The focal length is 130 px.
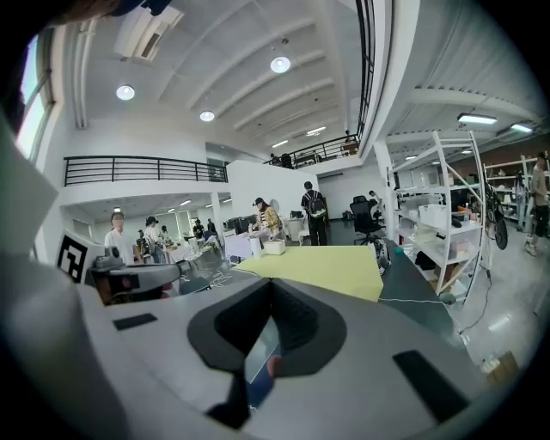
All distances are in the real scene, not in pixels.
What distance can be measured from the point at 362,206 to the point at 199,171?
600.8 centimetres

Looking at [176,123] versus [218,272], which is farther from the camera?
[176,123]

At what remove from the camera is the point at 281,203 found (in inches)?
186.76

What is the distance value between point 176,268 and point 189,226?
10.57 meters

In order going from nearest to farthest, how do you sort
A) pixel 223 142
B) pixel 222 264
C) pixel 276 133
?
1. pixel 222 264
2. pixel 223 142
3. pixel 276 133

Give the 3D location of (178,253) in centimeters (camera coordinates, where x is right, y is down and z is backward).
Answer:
(-227.4, 93.2, -264.3)

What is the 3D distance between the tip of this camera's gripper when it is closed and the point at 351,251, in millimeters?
1205

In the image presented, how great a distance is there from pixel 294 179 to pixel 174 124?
5494mm

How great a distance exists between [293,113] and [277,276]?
822.8cm

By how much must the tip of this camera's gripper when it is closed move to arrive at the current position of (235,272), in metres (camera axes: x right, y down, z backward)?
(-0.286, 0.399, -0.823)

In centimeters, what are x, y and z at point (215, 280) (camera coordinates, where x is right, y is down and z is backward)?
(-117.7, 135.5, -235.1)

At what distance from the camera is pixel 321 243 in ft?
9.80

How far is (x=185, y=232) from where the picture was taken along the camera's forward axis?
27.745 ft

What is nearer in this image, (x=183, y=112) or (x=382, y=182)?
(x=382, y=182)

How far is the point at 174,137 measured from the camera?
13.367 ft

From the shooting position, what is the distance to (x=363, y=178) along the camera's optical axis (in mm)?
5330

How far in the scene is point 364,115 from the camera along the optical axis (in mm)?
2970

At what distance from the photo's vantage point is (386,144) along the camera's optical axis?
2.21m

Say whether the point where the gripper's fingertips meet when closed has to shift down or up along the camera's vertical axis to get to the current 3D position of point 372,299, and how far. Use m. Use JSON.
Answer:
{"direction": "down", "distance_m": 0.431}

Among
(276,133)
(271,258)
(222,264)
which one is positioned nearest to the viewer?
(271,258)

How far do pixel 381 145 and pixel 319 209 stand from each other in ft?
7.16

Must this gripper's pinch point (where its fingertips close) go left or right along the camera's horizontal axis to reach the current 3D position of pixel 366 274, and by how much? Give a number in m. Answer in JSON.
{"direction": "right", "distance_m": 0.590}

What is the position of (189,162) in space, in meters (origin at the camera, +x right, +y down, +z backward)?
(-3.328, -2.059, -4.451)

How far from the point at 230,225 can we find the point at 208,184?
6.664 ft

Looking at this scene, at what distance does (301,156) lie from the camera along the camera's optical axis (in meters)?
6.15

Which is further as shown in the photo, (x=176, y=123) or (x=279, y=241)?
(x=176, y=123)

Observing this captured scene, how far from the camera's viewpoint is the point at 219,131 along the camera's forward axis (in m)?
5.94
